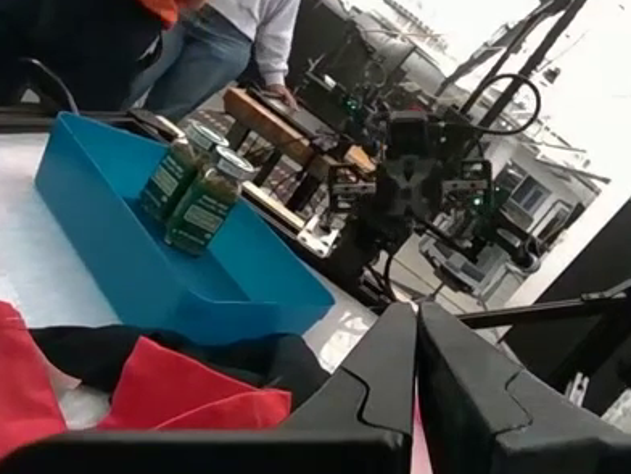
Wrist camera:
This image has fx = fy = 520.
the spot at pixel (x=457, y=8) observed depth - 3.665 metres.
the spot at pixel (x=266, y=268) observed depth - 0.552 metres.
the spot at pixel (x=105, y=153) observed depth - 0.538 metres.
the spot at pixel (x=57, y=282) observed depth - 0.399 metres.
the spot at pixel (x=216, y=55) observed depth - 2.041 metres.
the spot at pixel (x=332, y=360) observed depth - 0.552 metres.
